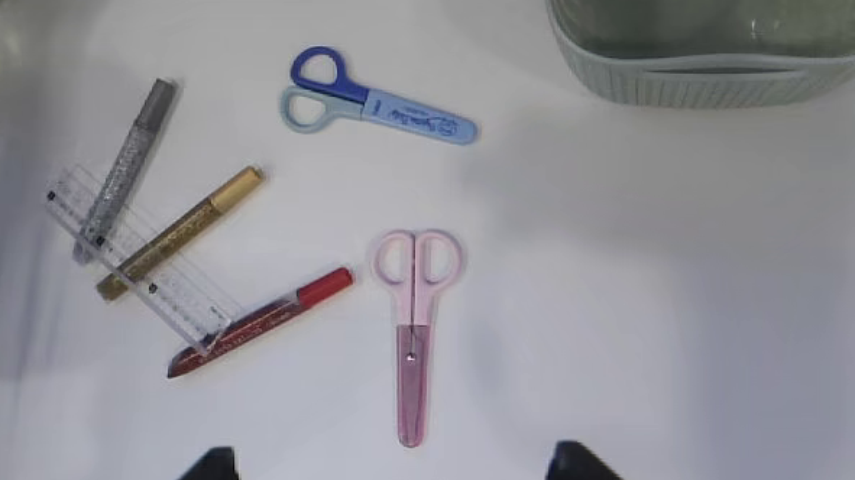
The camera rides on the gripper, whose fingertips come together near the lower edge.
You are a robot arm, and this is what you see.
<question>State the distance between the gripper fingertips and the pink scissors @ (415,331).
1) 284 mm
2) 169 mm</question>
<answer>1</answer>
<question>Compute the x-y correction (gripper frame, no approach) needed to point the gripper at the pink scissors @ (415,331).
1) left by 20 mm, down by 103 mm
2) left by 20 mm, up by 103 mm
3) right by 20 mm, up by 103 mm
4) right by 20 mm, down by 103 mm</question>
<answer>4</answer>
